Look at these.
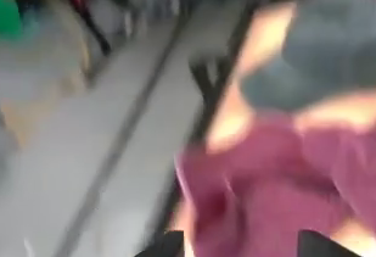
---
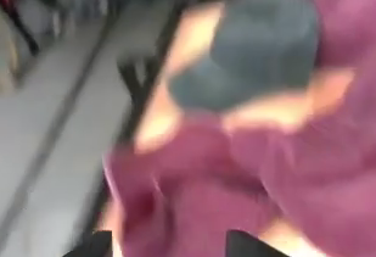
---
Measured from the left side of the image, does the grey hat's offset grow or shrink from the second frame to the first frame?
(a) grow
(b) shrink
a
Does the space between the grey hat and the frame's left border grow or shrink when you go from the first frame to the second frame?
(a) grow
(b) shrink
b
